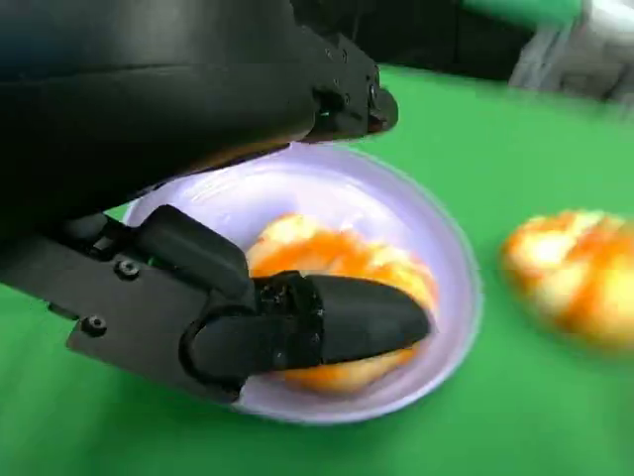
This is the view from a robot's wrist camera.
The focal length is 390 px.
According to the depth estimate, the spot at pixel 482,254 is 0.293 m from the camera.
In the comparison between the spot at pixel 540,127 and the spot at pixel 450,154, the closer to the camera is the spot at pixel 450,154.
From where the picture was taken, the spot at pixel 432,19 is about 0.741 m away.
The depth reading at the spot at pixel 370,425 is 0.184 m.
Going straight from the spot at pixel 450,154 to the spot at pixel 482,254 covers 0.140 m.
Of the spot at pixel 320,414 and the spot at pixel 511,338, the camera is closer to the spot at pixel 320,414.
